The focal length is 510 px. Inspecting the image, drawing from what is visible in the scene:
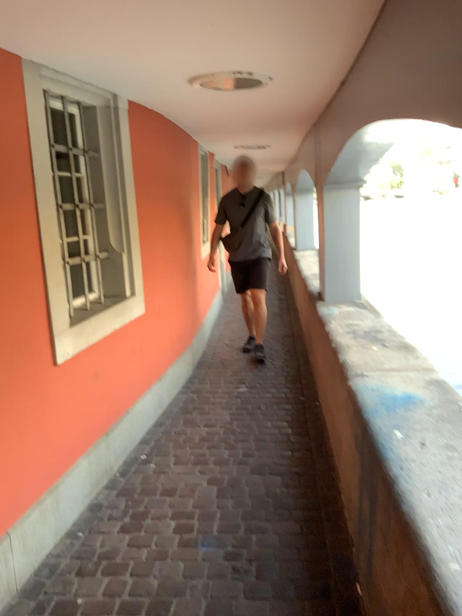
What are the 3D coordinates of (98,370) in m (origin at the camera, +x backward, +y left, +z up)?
(-2.64, 0.68, -0.33)

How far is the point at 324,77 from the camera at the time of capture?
2297 millimetres

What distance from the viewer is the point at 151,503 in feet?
8.06

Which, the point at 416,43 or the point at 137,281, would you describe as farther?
the point at 137,281

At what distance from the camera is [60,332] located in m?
2.25

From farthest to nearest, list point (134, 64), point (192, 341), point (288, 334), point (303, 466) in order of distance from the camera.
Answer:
point (288, 334), point (192, 341), point (303, 466), point (134, 64)

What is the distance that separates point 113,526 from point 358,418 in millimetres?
1202

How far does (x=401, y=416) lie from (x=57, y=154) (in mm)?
1957

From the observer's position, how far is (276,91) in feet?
8.50

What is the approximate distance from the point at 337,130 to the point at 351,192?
1.35 metres

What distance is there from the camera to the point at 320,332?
3.37 meters

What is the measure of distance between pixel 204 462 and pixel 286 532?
73cm

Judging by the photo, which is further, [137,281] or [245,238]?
[245,238]

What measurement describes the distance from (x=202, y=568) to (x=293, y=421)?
1.39 metres

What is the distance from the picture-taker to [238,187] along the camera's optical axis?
4441 mm

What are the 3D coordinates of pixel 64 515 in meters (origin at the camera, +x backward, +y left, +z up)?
(-2.29, 0.74, -0.93)

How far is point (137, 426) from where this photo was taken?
308cm

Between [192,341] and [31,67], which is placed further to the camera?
[192,341]

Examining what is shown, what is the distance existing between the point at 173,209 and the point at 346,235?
129 cm

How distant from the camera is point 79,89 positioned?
2477mm

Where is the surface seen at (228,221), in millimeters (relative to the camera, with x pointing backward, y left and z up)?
(-4473, 29, 737)

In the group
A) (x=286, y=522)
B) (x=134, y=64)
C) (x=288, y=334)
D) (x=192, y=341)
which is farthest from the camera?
(x=288, y=334)

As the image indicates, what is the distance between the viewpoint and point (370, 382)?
2.19 meters
